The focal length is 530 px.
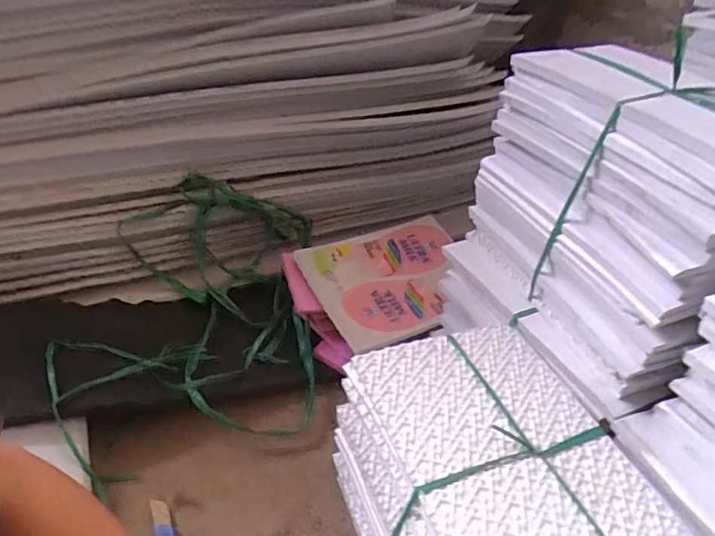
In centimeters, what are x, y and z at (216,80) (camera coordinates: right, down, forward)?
(-22.5, -30.0, 82.8)

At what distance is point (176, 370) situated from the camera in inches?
27.28

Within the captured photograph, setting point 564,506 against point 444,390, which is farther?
point 444,390

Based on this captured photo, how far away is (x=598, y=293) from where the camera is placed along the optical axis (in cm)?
52.8

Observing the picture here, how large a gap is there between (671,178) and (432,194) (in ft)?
1.940

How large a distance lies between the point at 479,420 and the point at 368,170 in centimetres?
64.9

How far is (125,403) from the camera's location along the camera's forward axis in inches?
25.65

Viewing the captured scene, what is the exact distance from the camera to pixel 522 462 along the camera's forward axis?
1.437 feet

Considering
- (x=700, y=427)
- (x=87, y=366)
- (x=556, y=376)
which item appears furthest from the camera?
(x=87, y=366)

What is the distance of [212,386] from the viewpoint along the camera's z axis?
687mm

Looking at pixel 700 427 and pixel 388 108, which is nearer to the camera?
pixel 700 427

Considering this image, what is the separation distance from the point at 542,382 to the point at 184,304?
0.523 metres

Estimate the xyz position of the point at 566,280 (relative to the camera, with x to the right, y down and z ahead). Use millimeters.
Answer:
(213, 13, 565)

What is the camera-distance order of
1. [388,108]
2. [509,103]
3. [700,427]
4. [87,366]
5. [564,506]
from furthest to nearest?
[388,108]
[87,366]
[509,103]
[700,427]
[564,506]

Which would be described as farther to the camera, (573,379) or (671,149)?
(573,379)

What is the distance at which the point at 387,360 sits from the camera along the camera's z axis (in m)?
0.510

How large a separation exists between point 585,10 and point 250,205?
68.4cm

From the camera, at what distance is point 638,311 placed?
1.602 feet

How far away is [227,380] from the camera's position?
705 millimetres

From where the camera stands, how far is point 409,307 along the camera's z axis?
0.791m

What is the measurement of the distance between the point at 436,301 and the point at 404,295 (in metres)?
0.053

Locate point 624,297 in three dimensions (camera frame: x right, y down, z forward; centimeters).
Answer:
(24.0, 2.7, 49.9)

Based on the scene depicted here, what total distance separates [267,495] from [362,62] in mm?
675
